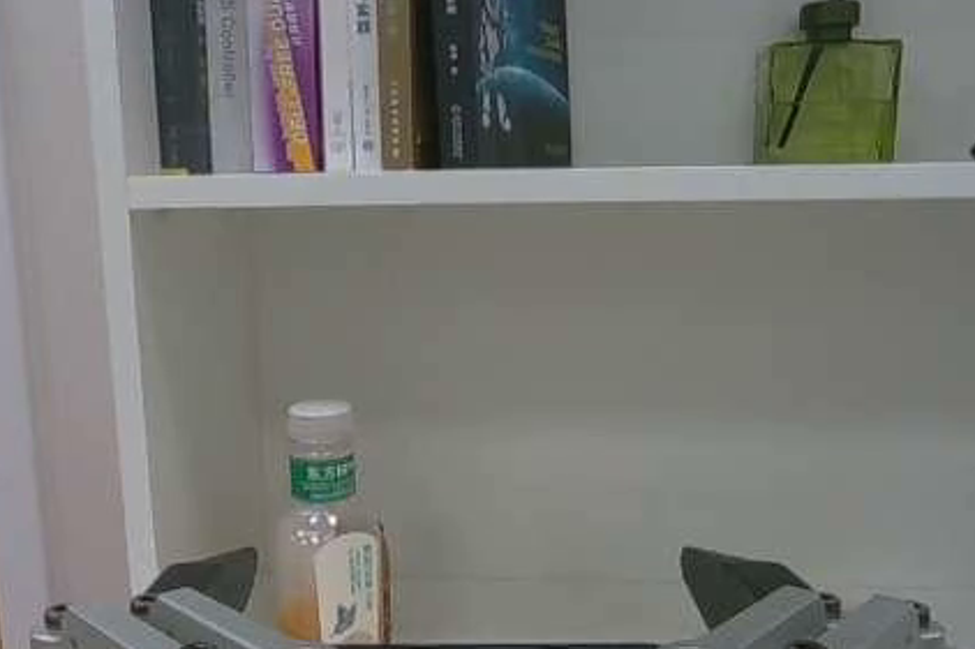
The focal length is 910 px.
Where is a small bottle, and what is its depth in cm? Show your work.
Pixel: (828, 84)
Edge pixels: (762, 79), (900, 86)
Size in the image = √((900 − 762)² + (86 − 79)²) = 138 px
Actual size ≈ 9.6 cm
Depth = focal length × actual size ÷ size in the image = 910 × 9.6 ÷ 138 = 63.3 cm
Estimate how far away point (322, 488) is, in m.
0.556
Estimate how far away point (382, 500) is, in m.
0.755
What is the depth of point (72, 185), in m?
0.763
